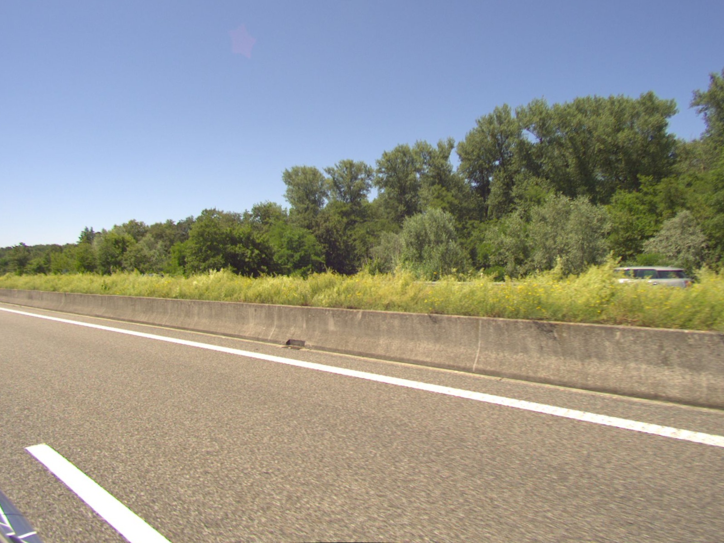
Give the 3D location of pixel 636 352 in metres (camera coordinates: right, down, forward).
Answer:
(3.41, 0.98, 5.73)

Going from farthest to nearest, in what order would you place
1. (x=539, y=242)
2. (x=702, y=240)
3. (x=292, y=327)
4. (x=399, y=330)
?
(x=702, y=240)
(x=539, y=242)
(x=292, y=327)
(x=399, y=330)

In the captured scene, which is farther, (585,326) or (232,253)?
(232,253)

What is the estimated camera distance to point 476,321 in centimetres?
702

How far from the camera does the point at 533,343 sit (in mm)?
6486

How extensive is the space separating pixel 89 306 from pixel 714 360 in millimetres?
19188

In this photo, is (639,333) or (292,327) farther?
(292,327)

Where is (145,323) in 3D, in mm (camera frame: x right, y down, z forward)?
(-6753, 1583, 13913)

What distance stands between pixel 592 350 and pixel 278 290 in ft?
22.8

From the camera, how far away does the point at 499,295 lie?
7.43m

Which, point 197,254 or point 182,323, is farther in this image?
point 197,254

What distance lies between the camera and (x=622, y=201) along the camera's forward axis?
57.4m

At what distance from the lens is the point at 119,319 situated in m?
15.3

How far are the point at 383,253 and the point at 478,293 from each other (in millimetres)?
67536

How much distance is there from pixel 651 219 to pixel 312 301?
70790mm

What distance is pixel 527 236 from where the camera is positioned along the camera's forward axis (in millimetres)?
44300

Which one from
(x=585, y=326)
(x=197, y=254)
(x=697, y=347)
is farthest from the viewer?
(x=197, y=254)

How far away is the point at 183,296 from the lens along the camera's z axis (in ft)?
44.2

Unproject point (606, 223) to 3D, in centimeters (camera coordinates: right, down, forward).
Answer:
(2072, -393, 3892)

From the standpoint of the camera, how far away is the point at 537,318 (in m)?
6.65

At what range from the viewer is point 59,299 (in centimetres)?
2002

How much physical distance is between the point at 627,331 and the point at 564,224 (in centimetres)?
3800

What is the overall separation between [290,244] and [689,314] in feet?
229
